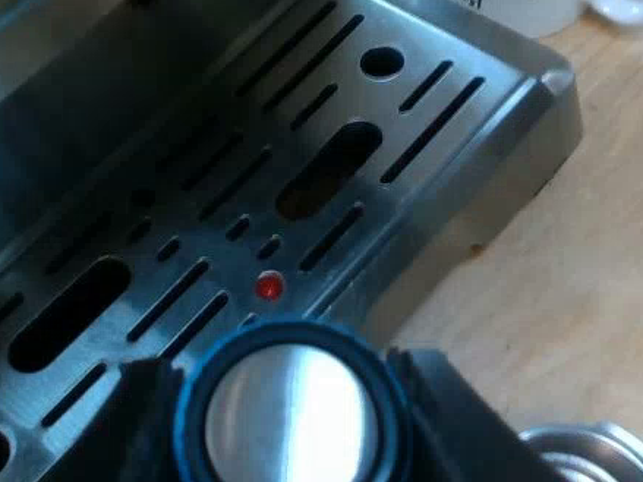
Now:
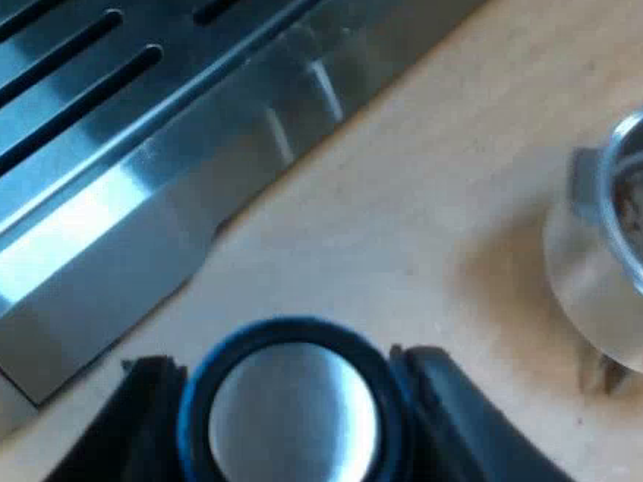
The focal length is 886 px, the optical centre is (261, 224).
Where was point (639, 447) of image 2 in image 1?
out of view
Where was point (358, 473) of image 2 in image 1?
moved
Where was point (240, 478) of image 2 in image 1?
moved
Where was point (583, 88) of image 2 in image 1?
[504, 366]
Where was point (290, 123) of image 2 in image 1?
hidden
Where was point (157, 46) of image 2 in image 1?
hidden
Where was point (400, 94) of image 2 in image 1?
hidden
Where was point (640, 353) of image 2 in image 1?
out of view
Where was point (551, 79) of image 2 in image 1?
[478, 361]
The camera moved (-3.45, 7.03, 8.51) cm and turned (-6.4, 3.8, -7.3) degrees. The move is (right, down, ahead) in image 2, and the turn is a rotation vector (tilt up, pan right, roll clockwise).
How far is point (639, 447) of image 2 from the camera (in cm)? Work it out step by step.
Same point in image 1: out of view, so can't triangulate
Depth by eye ≈ 23.4 cm
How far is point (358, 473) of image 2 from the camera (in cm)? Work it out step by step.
Same point in image 1: it moved, so can't triangulate
Depth by eye ≈ 9.1 cm
